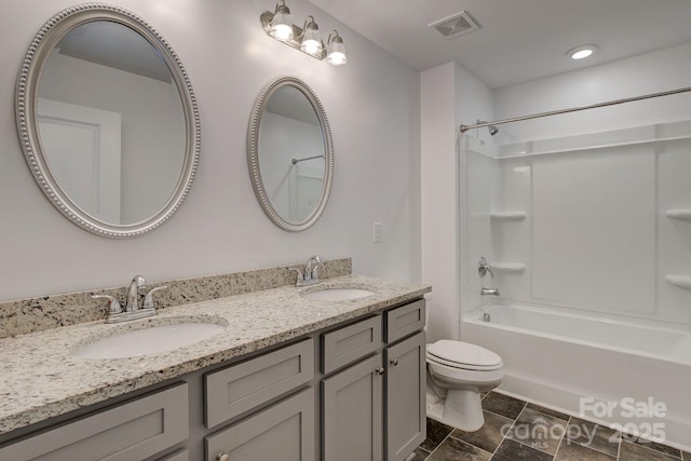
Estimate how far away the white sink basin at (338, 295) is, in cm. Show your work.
Edge pixels: (303, 296), (373, 293)
Actual size ~ 36.0 cm
Apparent size = sqrt((373 - 303)**2 + (296 - 293)**2) = 70 px
Focal length ~ 350 px
Depth = focal length * actual size / apparent size = 350 * 36.0 / 70 = 180.0 cm
